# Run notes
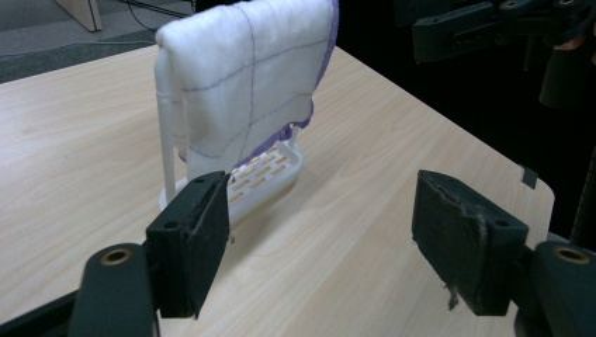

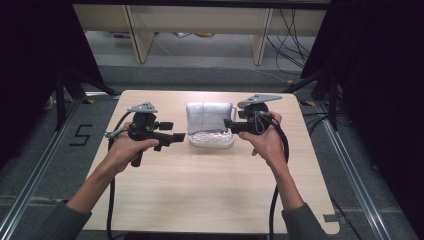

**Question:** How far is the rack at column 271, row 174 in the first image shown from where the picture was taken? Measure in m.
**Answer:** 0.345

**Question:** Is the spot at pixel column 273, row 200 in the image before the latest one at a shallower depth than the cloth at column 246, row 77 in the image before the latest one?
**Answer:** no

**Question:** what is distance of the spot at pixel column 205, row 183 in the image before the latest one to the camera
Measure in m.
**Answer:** 0.089

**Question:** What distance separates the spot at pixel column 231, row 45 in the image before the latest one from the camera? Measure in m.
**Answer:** 0.164

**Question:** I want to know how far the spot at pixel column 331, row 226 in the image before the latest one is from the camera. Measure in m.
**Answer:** 0.335

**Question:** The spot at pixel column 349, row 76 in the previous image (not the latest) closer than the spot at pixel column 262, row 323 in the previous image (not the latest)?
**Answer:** no

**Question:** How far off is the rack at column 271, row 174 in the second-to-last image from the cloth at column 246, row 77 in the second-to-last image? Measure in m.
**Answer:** 0.172

